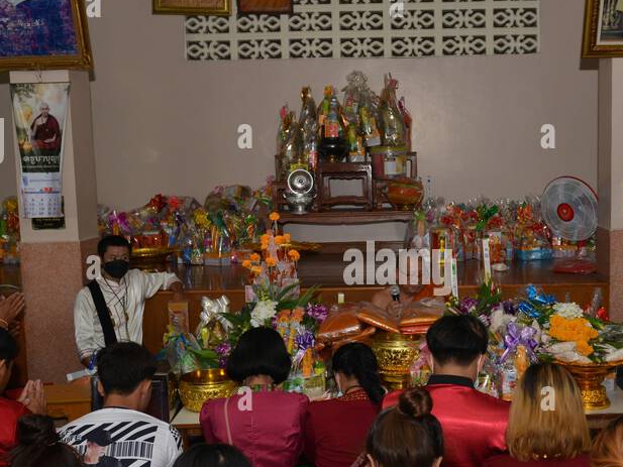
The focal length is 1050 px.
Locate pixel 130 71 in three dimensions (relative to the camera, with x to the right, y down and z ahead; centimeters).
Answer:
(-166, -149, 1007)

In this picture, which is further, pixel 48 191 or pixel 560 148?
pixel 560 148

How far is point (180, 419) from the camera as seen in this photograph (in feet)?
16.1

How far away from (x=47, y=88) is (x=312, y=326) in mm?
3268

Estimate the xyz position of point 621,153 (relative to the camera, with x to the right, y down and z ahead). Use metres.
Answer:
(2.24, -0.58, 7.53)

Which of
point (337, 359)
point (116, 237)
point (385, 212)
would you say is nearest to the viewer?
point (337, 359)

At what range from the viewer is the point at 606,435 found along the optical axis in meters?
2.89

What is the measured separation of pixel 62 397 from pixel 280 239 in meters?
1.51

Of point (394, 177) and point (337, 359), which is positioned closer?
point (337, 359)

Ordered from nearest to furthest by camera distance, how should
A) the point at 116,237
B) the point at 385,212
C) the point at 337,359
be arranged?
the point at 337,359 < the point at 116,237 < the point at 385,212

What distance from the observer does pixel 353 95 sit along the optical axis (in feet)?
31.8

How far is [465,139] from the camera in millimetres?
9919

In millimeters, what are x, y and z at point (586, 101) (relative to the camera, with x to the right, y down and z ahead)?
(2594, -1250, 9901)

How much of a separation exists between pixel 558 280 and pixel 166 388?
133 inches

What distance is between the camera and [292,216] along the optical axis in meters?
9.00

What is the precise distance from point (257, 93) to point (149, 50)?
1.06m

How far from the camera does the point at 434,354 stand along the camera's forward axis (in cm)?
407

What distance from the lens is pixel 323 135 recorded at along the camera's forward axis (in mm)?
9161

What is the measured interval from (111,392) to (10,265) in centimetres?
558

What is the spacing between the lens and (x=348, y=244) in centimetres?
905

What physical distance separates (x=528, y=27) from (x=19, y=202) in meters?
4.91

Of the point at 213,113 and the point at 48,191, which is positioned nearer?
the point at 48,191

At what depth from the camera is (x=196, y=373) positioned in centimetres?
508
